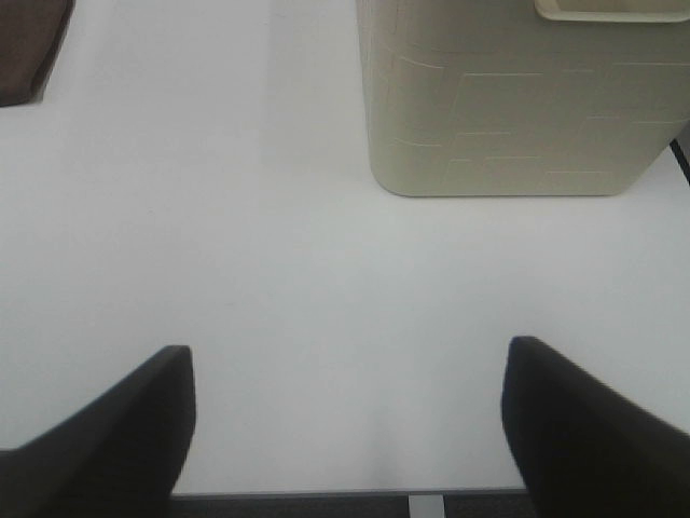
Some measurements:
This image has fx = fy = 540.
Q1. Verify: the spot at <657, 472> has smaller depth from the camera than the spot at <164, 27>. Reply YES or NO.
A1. YES.

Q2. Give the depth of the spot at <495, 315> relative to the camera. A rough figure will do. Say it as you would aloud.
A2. Thirty-seven centimetres.

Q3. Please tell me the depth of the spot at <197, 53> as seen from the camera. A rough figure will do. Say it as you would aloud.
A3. Fifty centimetres.

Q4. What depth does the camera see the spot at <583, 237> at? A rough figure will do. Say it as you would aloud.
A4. Forty-one centimetres.

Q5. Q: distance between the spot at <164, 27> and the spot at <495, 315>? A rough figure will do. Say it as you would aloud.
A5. Forty centimetres.

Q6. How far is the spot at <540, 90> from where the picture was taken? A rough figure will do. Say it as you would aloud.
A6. Thirty-two centimetres.

